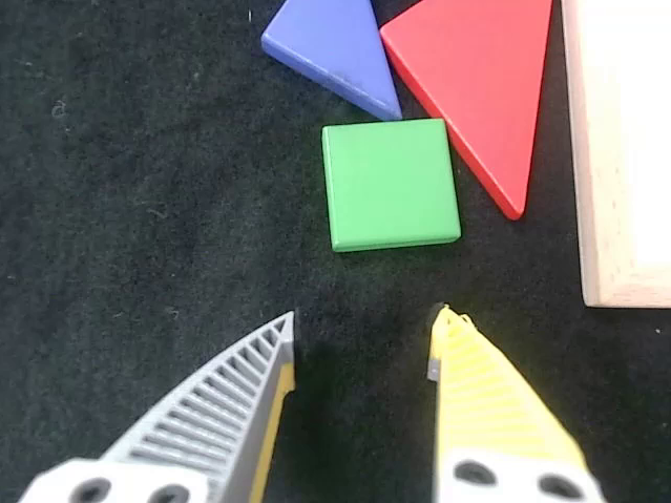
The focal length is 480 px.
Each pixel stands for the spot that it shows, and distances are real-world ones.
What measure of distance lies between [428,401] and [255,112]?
9.9cm

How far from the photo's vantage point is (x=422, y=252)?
141mm

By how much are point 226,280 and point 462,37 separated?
0.324ft

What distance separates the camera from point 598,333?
139 millimetres

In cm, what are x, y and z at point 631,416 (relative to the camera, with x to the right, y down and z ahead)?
(8.3, 4.6, 13.7)

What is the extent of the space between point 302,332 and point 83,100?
0.10 m

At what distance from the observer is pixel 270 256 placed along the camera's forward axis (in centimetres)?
14.0

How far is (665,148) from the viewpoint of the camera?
0.14 metres

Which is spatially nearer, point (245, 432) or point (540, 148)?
point (245, 432)

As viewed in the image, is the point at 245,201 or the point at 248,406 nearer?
the point at 248,406

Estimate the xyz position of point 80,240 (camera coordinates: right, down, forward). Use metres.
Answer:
(-0.076, -0.003, 0.141)

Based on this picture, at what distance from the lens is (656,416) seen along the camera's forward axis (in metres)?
0.14

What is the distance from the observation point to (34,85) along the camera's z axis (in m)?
0.15

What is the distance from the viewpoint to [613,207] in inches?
5.27

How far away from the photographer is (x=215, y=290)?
0.457 ft

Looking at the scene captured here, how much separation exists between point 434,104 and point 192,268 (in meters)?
0.09

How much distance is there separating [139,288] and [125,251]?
0.039 ft

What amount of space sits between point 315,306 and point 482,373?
0.05 meters

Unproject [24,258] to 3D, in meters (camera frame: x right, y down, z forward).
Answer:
(-0.092, 0.002, 0.140)

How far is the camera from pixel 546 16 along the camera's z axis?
14.1 centimetres
